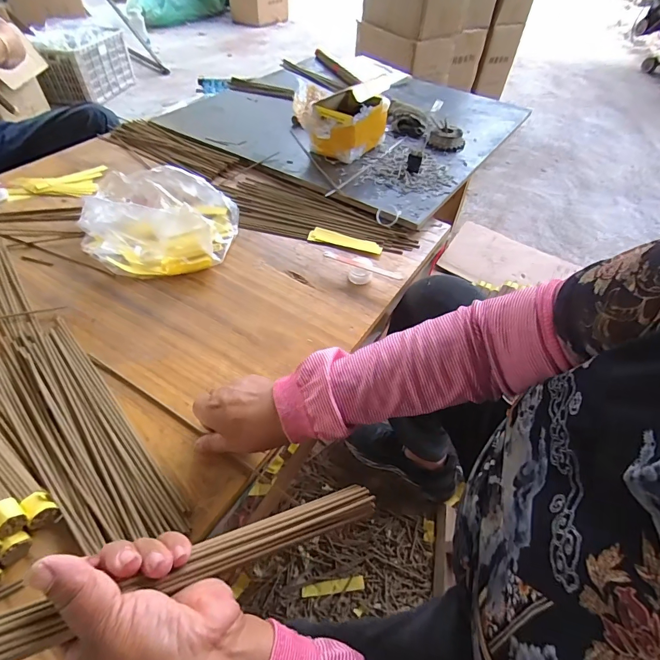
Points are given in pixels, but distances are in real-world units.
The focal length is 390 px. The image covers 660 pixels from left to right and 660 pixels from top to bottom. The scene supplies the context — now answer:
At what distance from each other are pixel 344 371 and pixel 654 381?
0.21 meters

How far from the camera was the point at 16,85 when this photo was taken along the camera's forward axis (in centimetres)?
135.5

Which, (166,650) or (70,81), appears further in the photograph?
(70,81)

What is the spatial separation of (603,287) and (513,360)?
87mm

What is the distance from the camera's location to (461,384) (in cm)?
33.5

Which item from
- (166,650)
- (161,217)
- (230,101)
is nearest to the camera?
(166,650)

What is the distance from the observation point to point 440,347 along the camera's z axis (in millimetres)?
330

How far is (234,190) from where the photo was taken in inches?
28.83

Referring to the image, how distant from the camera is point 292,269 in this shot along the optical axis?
599 millimetres

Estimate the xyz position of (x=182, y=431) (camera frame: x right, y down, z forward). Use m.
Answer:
(-0.157, 0.109, 0.416)

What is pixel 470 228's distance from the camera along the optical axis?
1.36m

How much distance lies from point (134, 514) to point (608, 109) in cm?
290.7

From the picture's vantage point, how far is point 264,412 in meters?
0.35

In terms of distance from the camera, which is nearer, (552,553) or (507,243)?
(552,553)

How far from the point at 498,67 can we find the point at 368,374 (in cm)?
228.4

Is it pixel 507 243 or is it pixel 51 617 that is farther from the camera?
pixel 507 243

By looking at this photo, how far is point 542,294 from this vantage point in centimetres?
29.5

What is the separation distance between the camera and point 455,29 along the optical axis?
1655 mm

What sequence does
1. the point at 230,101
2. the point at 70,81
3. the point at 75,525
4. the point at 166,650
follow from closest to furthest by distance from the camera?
the point at 166,650
the point at 75,525
the point at 230,101
the point at 70,81

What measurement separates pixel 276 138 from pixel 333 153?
14.7 centimetres

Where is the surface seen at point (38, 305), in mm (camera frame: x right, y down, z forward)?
(-391, -33, 524)

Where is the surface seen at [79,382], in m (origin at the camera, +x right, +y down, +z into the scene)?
(-0.286, 0.059, 0.445)

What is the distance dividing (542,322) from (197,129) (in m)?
0.85
